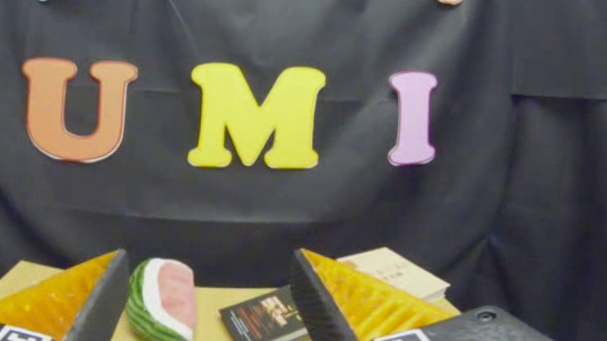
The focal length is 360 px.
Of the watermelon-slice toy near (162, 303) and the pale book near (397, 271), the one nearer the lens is the watermelon-slice toy.
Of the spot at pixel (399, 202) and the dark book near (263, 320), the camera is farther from the spot at pixel (399, 202).
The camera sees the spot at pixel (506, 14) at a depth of 1064 mm.
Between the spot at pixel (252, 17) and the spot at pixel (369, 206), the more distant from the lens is the spot at pixel (369, 206).
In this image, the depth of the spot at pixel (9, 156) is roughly 777 mm.
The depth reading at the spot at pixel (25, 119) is 780 mm.
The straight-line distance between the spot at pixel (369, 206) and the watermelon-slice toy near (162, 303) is 664 mm.
